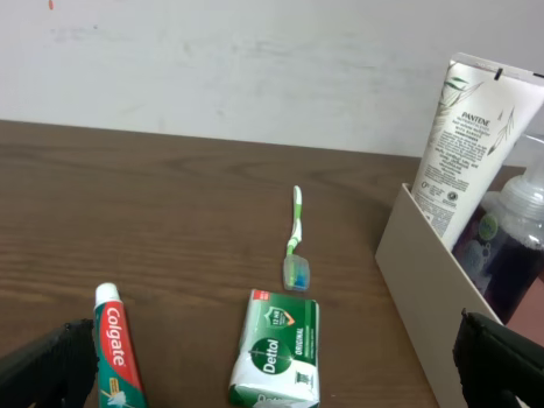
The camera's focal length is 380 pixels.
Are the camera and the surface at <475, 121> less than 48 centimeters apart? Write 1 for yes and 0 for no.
1
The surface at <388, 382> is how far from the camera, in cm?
27.9 centimeters.
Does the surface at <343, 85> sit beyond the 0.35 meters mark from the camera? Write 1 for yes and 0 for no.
1
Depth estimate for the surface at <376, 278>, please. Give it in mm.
380 millimeters.
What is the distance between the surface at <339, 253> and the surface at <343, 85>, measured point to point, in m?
0.299 meters.
